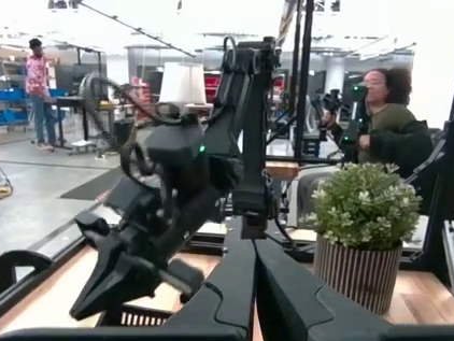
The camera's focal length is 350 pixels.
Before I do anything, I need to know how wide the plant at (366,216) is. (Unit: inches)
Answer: 6 inches
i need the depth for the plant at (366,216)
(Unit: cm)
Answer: Somewhere near 51 centimeters.
